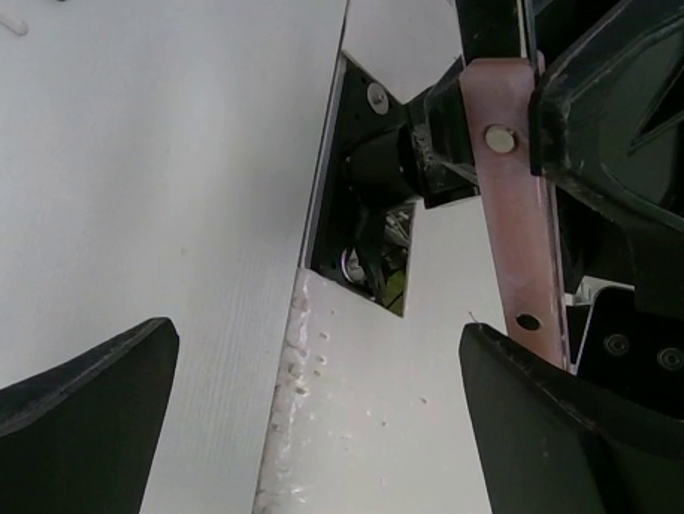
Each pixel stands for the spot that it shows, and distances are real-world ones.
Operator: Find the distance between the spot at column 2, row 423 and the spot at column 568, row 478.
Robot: Around 8.0 cm, point to point.
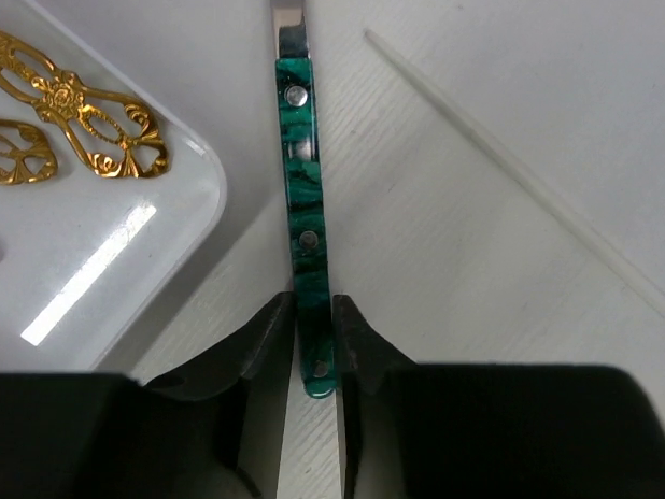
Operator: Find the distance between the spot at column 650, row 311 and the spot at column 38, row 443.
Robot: Around 21.3 cm, point to point.
